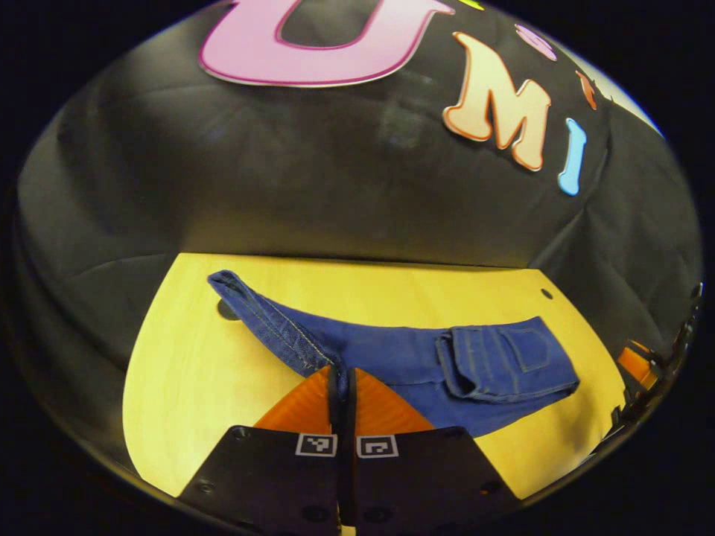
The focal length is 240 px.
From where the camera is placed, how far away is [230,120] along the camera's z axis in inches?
8.64

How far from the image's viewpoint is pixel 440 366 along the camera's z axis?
0.940ft

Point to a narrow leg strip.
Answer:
[267,320]

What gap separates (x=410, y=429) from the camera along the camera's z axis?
0.08 m

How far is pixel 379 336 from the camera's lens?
0.32 m

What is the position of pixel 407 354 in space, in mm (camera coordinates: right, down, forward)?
(69, 133, 299)

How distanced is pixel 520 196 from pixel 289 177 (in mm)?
488

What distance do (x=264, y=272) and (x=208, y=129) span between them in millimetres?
285

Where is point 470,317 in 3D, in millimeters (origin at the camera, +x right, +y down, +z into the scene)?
(216, 106, 410)

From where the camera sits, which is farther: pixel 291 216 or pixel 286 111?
pixel 291 216

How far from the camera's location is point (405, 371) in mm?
275

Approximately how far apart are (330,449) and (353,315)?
30.4 centimetres

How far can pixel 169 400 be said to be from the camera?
6.66 inches

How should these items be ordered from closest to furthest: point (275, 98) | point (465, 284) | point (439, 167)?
point (275, 98) < point (439, 167) < point (465, 284)

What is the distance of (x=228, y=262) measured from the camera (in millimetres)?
392

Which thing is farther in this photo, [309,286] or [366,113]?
[309,286]

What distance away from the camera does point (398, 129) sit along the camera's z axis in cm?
28.3

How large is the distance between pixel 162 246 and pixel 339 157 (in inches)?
14.50

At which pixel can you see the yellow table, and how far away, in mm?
(192, 372), 213 mm
